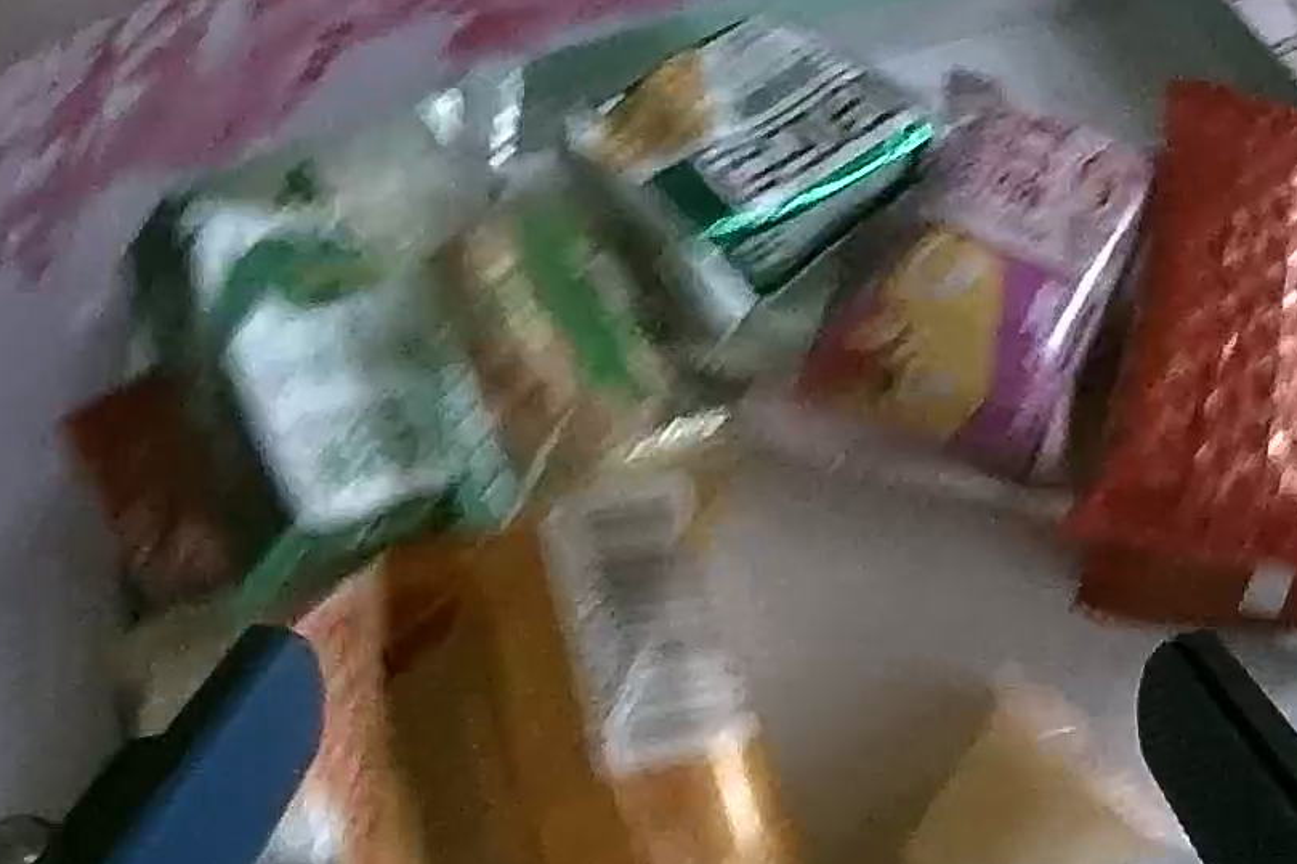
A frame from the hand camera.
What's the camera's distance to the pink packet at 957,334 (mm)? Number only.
172
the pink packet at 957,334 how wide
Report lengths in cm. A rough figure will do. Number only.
5
